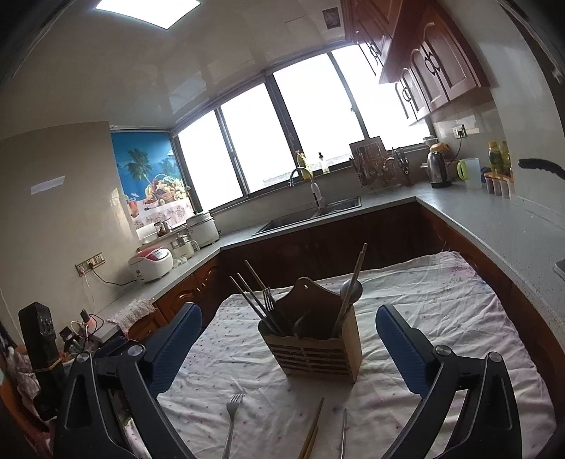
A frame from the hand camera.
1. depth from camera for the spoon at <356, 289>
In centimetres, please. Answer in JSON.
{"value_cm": 26.9}
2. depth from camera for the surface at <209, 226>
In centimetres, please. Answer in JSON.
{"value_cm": 179.5}
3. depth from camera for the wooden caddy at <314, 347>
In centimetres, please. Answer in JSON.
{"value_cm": 28.0}
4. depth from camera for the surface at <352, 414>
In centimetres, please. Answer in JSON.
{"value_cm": 22.5}
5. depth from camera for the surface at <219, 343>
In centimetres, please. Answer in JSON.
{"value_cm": 50.0}
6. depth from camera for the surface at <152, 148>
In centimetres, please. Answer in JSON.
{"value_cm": 175.2}
